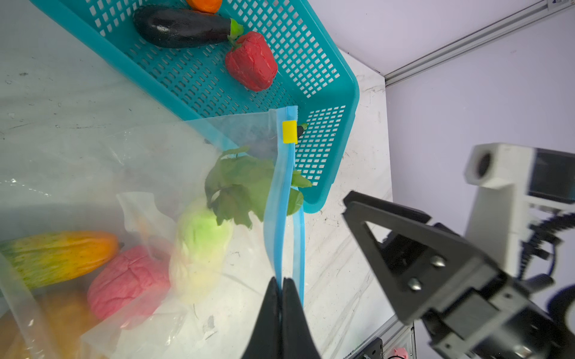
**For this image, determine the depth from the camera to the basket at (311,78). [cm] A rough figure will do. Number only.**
39

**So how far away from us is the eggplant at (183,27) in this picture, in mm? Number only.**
262

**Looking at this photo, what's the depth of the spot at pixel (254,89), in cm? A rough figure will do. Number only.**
34

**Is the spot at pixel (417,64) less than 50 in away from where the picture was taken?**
yep

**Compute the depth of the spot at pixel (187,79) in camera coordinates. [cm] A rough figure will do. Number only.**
29

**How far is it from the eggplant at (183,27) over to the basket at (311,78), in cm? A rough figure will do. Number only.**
22

